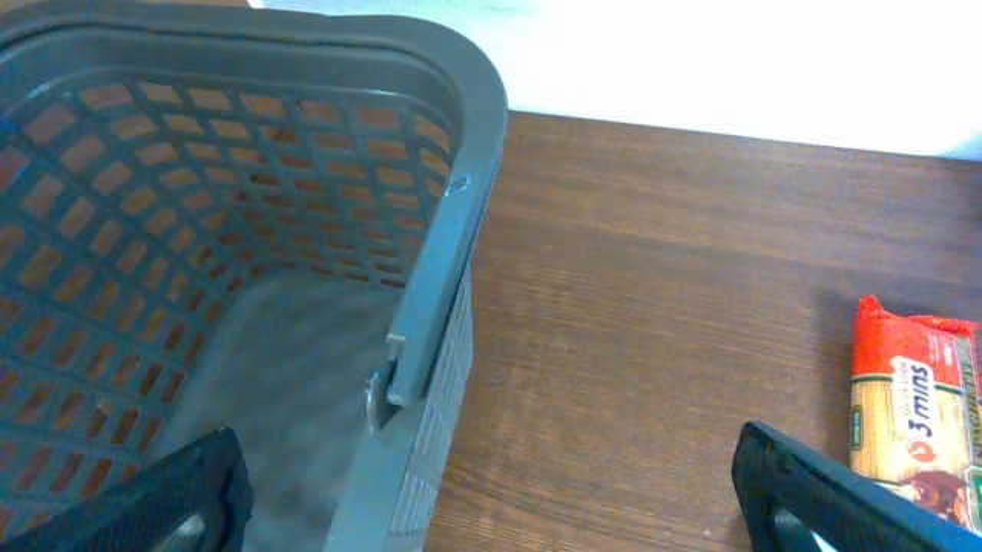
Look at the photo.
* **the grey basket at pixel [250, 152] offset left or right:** Left: 17.1 cm
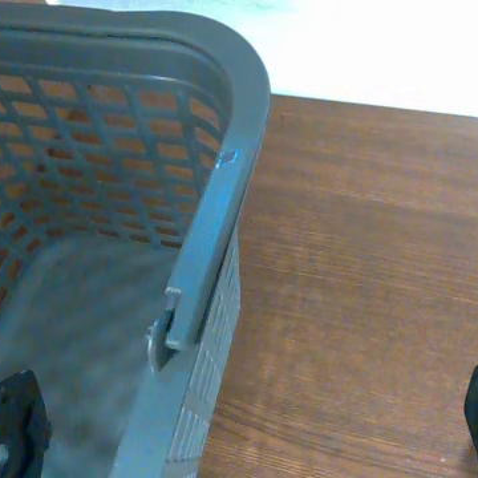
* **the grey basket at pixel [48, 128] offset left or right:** Left: 16.4 cm
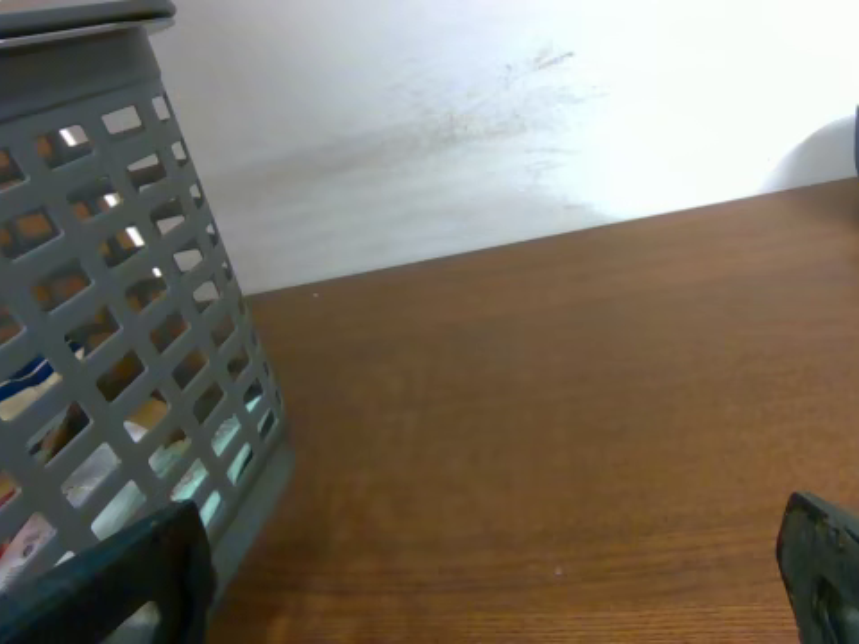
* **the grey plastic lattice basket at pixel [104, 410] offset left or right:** Left: 16.9 cm
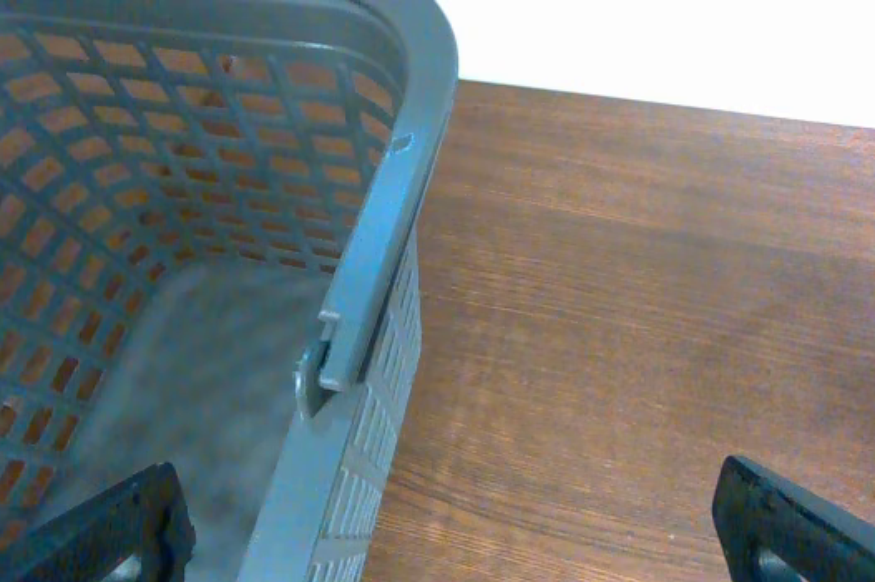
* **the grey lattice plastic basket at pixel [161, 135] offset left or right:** Left: 18.4 cm
